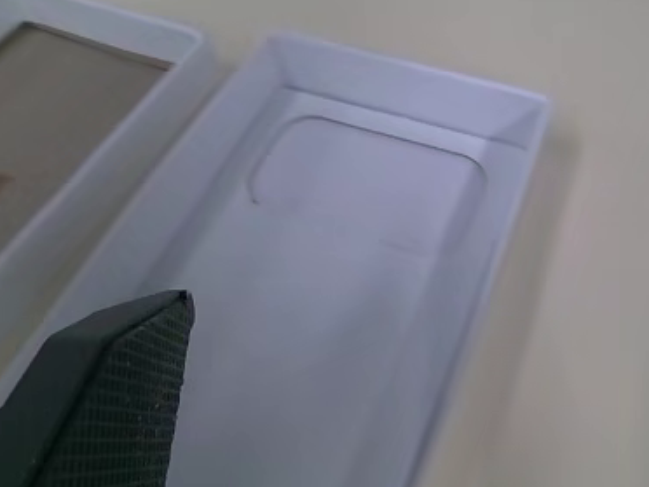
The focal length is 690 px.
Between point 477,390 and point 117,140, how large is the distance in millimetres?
137

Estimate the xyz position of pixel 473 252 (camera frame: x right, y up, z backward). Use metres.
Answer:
(0.044, -0.003, -0.202)

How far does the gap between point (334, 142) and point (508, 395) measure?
0.357 ft

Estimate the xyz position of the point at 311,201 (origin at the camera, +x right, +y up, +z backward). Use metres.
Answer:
(-0.004, 0.013, -0.222)

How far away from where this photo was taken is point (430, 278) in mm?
198

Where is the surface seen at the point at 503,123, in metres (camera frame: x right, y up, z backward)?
(0.059, 0.040, -0.225)

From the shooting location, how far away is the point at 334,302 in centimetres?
19.6

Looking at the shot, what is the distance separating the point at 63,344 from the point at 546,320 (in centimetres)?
13.8

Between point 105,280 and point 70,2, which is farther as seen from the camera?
point 70,2

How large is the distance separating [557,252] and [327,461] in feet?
0.296

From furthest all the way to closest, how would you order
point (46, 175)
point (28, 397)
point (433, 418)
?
point (46, 175) > point (433, 418) > point (28, 397)

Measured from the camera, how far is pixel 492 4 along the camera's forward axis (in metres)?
0.279

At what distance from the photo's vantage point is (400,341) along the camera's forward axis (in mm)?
184

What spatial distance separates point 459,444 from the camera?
0.163 metres

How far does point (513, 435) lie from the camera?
162mm

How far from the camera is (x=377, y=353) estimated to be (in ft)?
0.599

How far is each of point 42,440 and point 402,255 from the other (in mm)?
151

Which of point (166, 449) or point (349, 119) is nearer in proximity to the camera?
point (166, 449)

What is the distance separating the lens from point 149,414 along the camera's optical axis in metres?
0.083

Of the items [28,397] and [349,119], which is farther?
[349,119]

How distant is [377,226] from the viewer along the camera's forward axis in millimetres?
213

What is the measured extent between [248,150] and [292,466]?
114mm

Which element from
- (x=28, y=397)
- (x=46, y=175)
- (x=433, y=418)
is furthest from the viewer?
(x=46, y=175)
